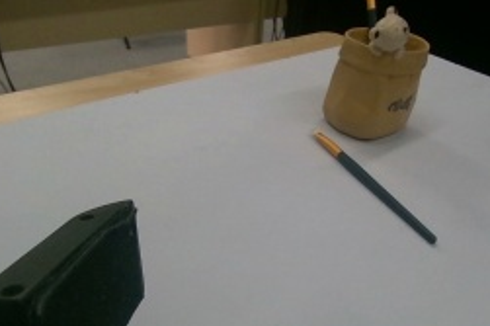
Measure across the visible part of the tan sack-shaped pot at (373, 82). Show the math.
Real size: about 7.5 cm
Edge pixels: (334, 71), (417, 95)
Size in pixels = sqrt((417 - 334)^2 + (95 - 71)^2) = 86 px
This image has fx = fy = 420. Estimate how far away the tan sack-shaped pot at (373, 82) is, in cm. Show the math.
Depth = focal length * real size / size in pixels = 420 * 7.5 / 86 = 36.6 cm
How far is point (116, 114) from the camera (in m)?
0.362
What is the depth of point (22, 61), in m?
2.069
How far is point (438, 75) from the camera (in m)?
0.525
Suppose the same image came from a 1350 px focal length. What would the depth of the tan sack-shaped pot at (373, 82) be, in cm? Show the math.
Depth = focal length * real size / size in pixels = 1350 * 7.5 / 86 = 117.7 cm
